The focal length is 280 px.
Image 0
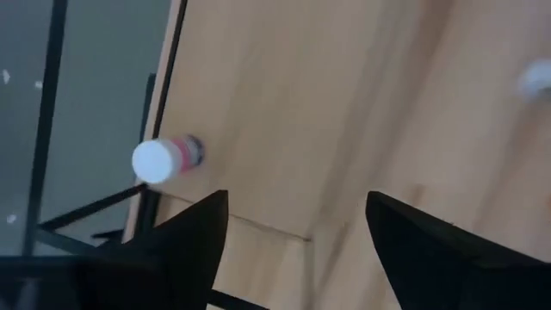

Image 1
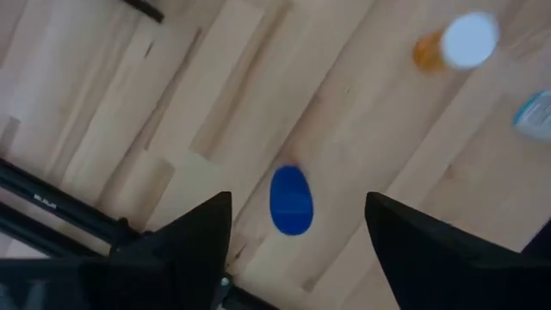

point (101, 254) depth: 13.9 inches
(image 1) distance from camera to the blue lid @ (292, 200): 9.7 inches
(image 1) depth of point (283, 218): 9.9 inches
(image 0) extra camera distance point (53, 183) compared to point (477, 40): 42.1 inches
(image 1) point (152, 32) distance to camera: 12.1 inches
